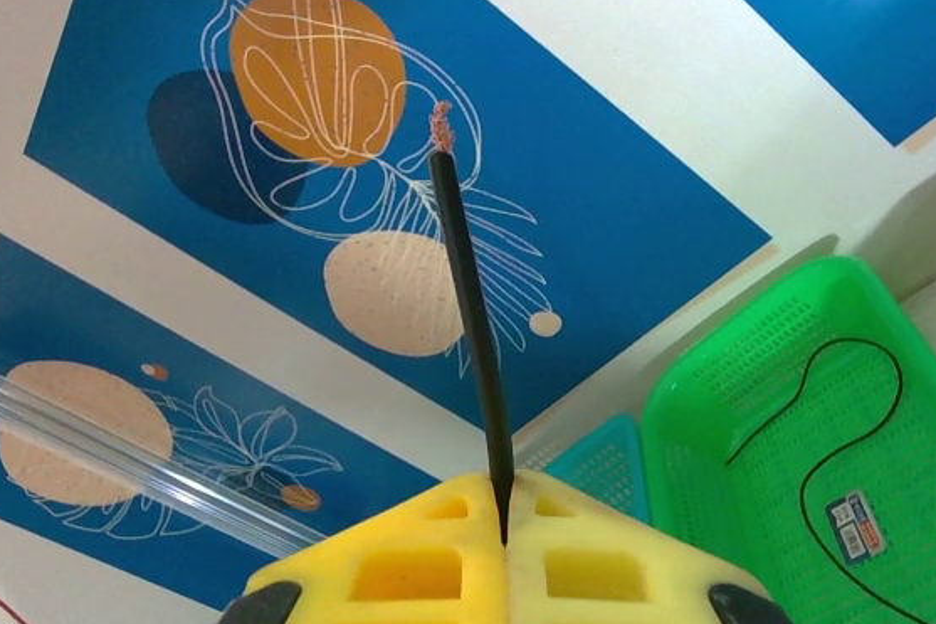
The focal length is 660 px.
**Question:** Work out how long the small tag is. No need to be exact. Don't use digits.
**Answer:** two inches

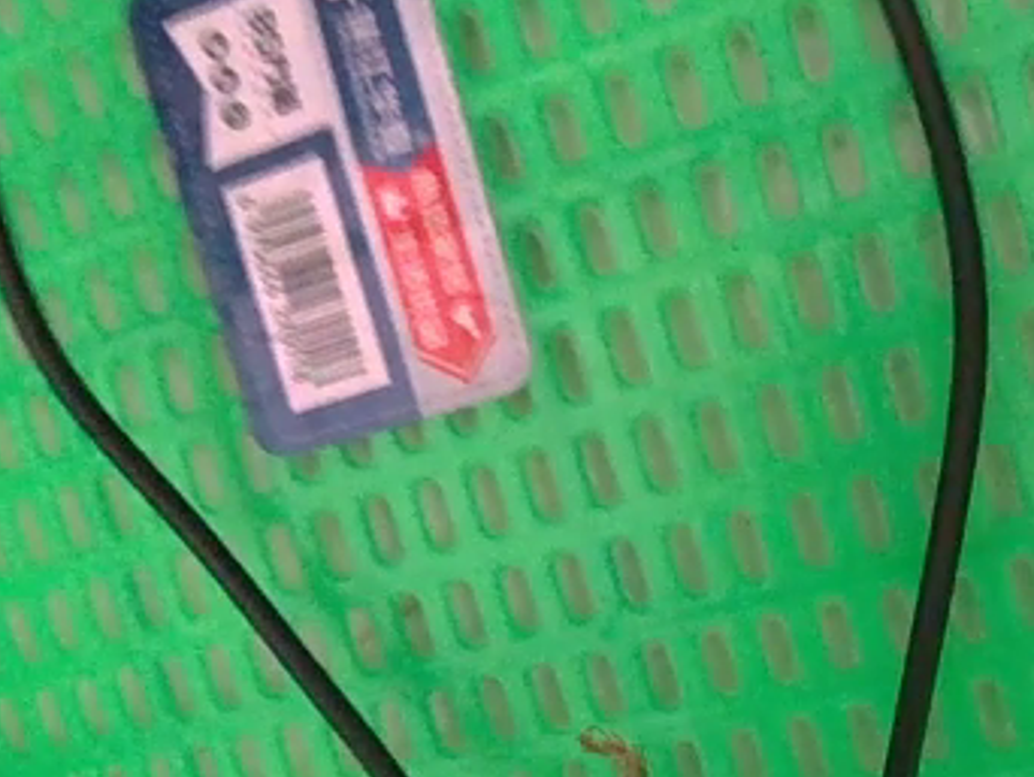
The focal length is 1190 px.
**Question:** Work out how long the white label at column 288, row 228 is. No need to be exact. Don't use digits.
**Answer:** one inch

